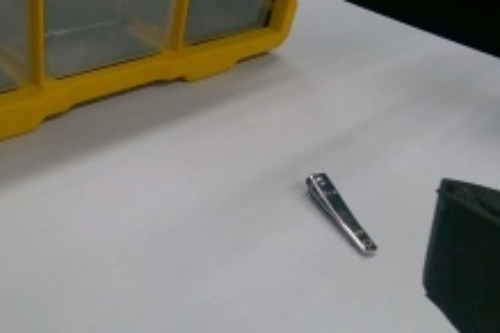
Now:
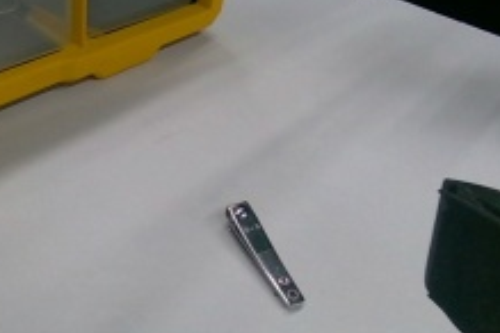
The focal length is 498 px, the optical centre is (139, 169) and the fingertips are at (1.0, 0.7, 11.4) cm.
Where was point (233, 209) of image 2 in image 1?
[314, 177]
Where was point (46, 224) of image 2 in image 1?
[154, 182]
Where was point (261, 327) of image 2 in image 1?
[337, 269]
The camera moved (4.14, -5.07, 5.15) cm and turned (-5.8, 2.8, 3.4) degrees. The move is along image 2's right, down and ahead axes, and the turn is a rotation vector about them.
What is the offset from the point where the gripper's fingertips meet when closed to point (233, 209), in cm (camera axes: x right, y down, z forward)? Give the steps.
In image 1: (314, 177)
Lens distortion: small
Corrected for the turn = (314, 177) rotated by (5.8, -2.8, -3.4) degrees = (286, 117)
Disparity in y = 117 - 209 = -92 px
Pixels from centre = 117 - 169 = -52 px
Depth = (focal length × move down - pixels from centre × move ahead) / disparity = (498 × (-5.07) - (-52) × 5.15) / (-92) = (-2524.86 - (-267.8)) / (-92) = -2257.06 / (-92) = 24.5 cm
Right of the camera = (x - centre x) × depth / focal length = (233 - 139) × 24.5 / 498 = 4.6 cm
Down from the camera = (y - centre y) × depth / focal length = (209 - 169) × 24.5 / 498 = 2.0 cm
From the fingertips = (right, down, depth) - fingertips = (4.6, 2.0, 24.5) - (1.0, 0.7, 11.4) = (3.6, 1.3, 13.1) cm
Between the fingers? no
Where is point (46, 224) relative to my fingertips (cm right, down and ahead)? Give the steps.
In image 1: (154, 182)
Lens distortion: small
Corrected for the turn = (154, 182) rotated by (5.8, -2.8, -3.4) degrees = (129, 131)
Disparity in y = 131 - 224 = -93 px
Pixels from centre = 131 - 169 = -38 px
Depth = (focal length × move down - pixels from centre × move ahead) / disparity = (498 × (-5.07) - (-38) × 5.15) / (-93) = (-2524.86 - (-195.7)) / (-93) = -2329.16 / (-93) = 25.0 cm
Right of the camera = (x - centre x) × depth / focal length = (46 - 139) × 25.0 / 498 = -4.7 cm
Down from the camera = (y - centre y) × depth / focal length = (224 - 169) × 25.0 / 498 = 2.8 cm
From the fingertips = (right, down, depth) - fingertips = (-4.7, 2.8, 25.0) - (1.0, 0.7, 11.4) = (-5.7, 2.1, 13.6) cm
Between the fingers? no
